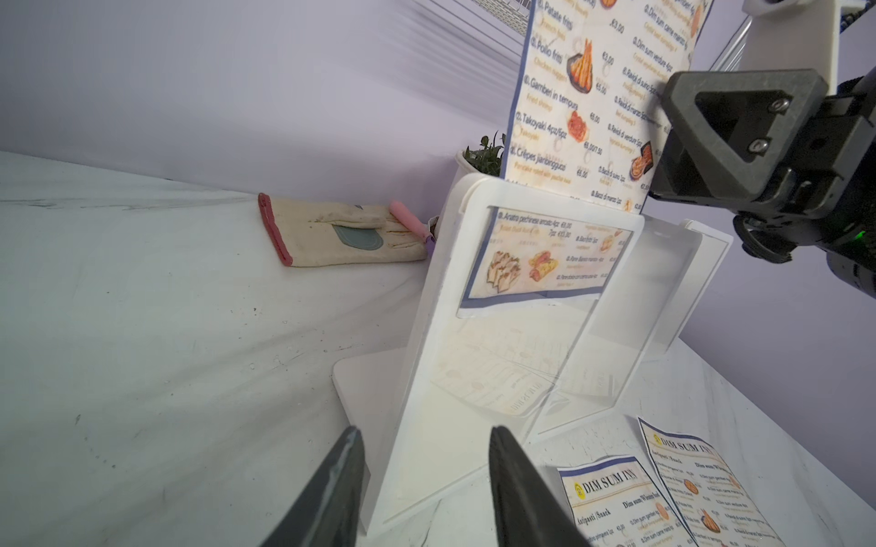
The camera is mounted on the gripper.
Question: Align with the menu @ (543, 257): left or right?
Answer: Right, as far as I can tell.

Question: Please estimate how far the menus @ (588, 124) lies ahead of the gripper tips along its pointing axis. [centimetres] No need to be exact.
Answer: Roughly 11 cm ahead of the tips.

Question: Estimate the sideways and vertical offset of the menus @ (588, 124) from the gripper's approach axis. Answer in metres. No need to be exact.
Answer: You'd move 0.08 m to the right and 0.08 m up.

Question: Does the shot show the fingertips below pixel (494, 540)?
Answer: No.

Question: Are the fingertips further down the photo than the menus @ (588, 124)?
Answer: Yes.

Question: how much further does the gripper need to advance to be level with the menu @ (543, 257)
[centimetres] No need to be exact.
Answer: 8 cm along the approach axis.

